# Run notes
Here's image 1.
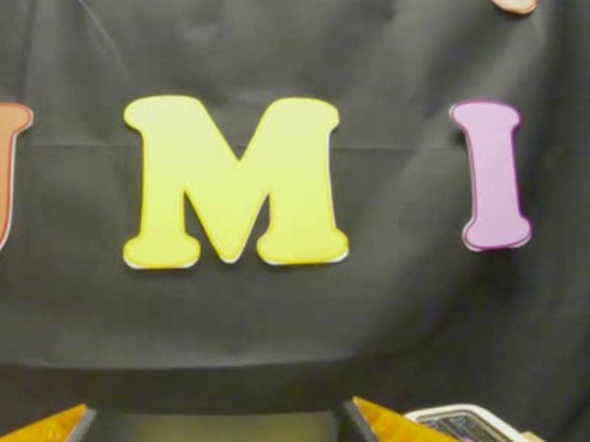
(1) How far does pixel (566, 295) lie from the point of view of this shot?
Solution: 852mm.
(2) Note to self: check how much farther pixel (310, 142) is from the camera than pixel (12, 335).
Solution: 173mm.
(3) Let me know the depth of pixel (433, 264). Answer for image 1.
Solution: 754mm.
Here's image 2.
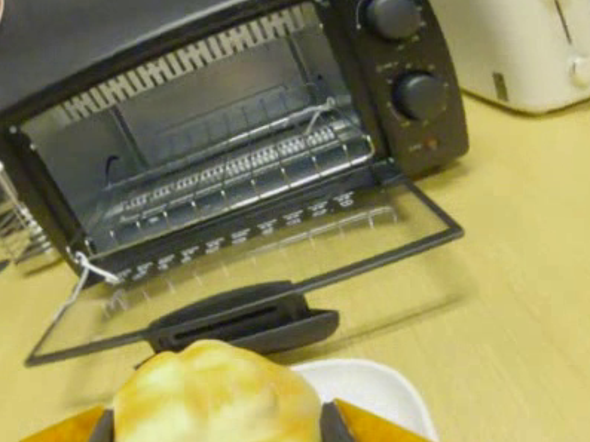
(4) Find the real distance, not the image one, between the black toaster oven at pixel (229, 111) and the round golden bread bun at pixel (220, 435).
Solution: 457mm.
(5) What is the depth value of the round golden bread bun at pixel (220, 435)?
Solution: 115mm.
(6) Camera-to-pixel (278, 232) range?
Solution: 366mm.
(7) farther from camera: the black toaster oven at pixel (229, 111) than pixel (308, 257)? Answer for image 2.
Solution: Yes.
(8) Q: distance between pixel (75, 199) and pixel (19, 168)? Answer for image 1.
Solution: 107mm.
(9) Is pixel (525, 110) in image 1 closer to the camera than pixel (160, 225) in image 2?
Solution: No.
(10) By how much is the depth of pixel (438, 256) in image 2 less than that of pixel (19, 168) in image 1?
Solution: 369mm.
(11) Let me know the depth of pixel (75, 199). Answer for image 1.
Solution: 657mm.
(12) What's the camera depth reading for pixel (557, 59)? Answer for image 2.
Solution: 356mm.
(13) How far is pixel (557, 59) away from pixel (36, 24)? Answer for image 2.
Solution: 700mm.
